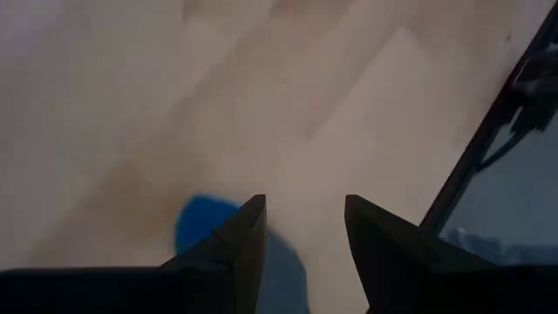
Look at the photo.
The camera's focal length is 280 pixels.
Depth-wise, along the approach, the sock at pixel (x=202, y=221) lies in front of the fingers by 6.9cm.
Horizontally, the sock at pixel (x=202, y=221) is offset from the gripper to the left.
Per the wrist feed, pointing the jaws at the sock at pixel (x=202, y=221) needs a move down.
